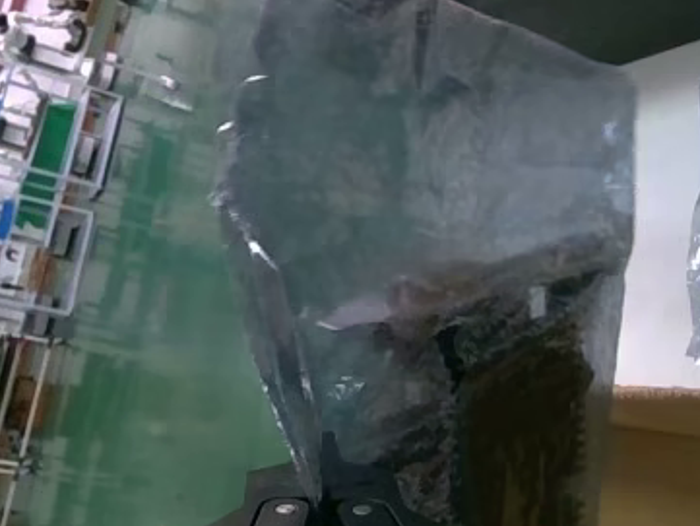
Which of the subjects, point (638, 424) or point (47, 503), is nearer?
point (638, 424)

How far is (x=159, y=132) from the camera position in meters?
5.129

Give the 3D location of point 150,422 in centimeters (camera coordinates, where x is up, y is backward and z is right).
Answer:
(-78.5, -381.0, -99.4)

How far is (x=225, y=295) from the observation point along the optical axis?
10.987 ft

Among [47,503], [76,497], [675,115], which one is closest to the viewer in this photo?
[675,115]

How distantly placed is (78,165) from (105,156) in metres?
0.239

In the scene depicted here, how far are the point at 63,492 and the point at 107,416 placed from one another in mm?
840

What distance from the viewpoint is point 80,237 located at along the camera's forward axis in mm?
5995

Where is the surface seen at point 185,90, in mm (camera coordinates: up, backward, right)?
(1117, -4793, -1068)

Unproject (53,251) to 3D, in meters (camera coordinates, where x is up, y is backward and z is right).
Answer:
(0.090, -5.995, -2.394)

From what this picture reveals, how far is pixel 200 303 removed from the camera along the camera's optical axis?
141.52 inches

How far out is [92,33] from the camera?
421.3 cm

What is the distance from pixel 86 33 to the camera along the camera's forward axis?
169.06 inches

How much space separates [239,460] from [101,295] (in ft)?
9.793

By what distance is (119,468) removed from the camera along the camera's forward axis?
4.021m

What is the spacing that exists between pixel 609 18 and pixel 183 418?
10.490 feet

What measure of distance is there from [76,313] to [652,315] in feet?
19.696

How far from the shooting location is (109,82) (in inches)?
255.32

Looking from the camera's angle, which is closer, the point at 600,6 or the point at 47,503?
the point at 600,6

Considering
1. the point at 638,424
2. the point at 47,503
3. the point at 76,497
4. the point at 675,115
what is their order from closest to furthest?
the point at 638,424 < the point at 675,115 < the point at 76,497 < the point at 47,503

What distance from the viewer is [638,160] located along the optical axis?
1.681 feet

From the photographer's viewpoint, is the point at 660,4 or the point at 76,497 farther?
the point at 76,497

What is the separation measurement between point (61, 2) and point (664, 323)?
4544 mm
